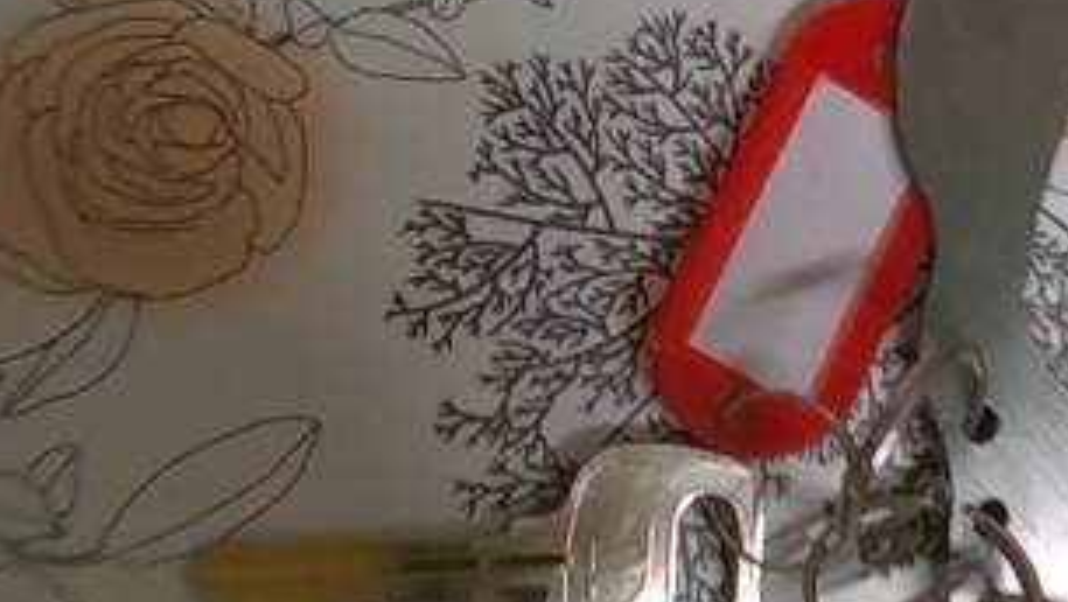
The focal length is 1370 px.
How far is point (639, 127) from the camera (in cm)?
13.1
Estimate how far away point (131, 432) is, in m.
0.118
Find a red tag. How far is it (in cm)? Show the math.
Position in the image: (793, 225)
Opposite edges: (712, 445), (891, 81)
Size in the image = sqrt((891 - 712)^2 + (445 - 81)^2) = 406 px
Actual size ≈ 4.1 cm
Depth = focal length * actual size / size in the image = 1370 * 4.1 / 406 = 13.8 cm
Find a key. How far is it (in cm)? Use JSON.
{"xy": [649, 572], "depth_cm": 13.2}
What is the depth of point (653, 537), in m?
0.132
